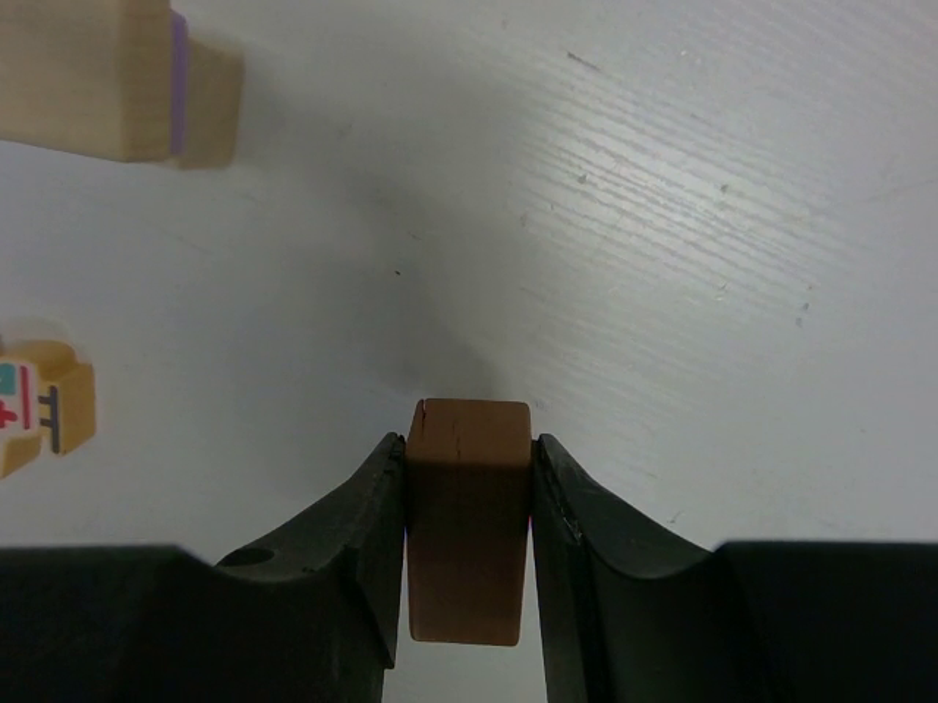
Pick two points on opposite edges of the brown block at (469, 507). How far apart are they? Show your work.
True size ~ 6.4 cm
Endpoints: (469, 402), (469, 642)
Size in pixels = 642 - 402 = 240 px
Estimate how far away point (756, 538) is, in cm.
19.5
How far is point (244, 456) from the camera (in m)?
0.191
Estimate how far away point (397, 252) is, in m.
0.168
